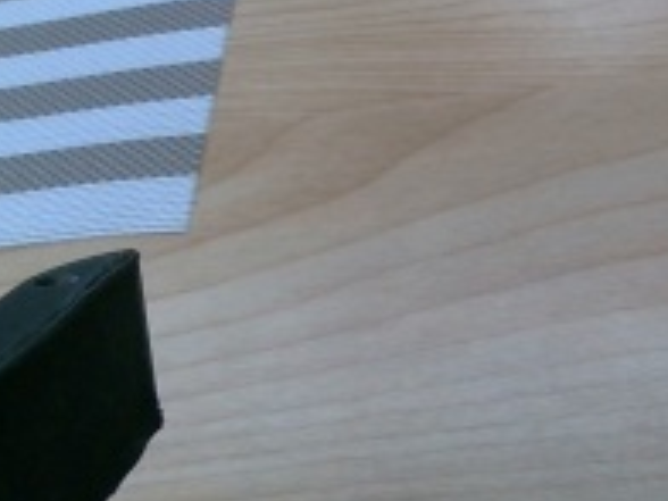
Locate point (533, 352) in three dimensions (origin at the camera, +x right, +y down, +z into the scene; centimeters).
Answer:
(3.7, 1.9, 13.2)

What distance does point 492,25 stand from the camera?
6.70 inches

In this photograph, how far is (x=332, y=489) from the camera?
0.133 meters

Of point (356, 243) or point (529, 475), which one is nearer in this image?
point (529, 475)

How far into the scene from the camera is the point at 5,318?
0.261ft

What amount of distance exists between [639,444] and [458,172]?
0.066 m

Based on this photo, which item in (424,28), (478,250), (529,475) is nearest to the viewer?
(529,475)

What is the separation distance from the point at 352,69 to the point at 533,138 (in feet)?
0.159

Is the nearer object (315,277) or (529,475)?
(529,475)

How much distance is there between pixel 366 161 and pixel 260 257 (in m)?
0.031

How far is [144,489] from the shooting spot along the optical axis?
0.144 meters

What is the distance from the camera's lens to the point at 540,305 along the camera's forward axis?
13.6 centimetres

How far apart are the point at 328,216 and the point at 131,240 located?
46 mm

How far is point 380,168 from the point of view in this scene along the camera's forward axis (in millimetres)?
161

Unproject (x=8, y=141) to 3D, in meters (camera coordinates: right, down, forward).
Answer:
(-0.081, -0.028, 0.200)

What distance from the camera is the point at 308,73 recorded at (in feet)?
0.592

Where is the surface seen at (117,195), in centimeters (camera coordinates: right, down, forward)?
(-4.9, -1.3, 18.0)

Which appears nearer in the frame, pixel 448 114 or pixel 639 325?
pixel 639 325

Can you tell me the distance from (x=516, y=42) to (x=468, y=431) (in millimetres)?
90

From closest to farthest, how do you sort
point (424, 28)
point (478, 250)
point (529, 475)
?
point (529, 475)
point (478, 250)
point (424, 28)

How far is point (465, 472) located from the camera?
0.127 meters

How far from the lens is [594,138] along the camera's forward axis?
0.148m
